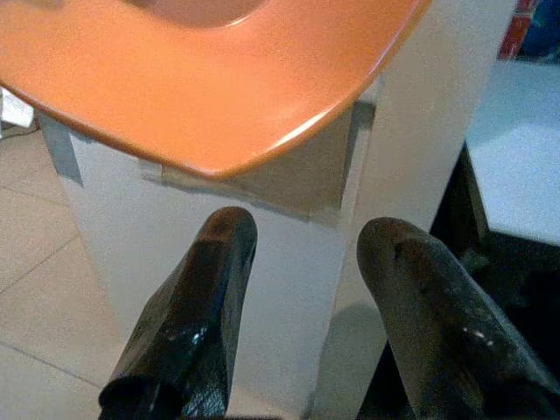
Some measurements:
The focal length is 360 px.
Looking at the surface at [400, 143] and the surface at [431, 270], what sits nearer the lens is the surface at [431, 270].
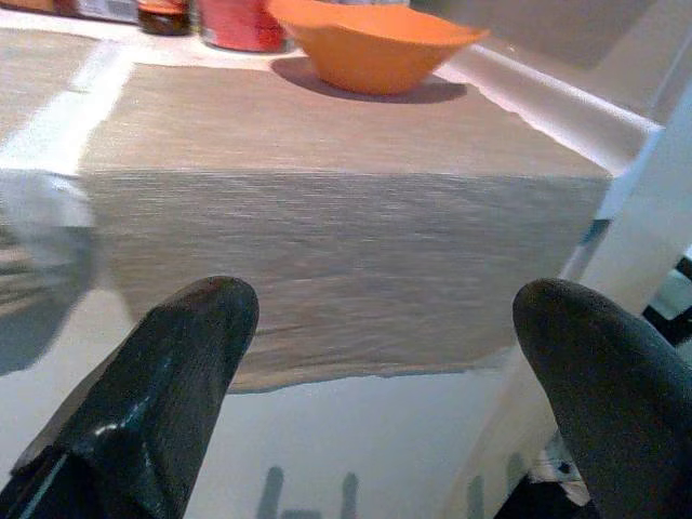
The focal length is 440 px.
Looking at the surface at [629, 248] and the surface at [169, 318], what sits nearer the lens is the surface at [169, 318].
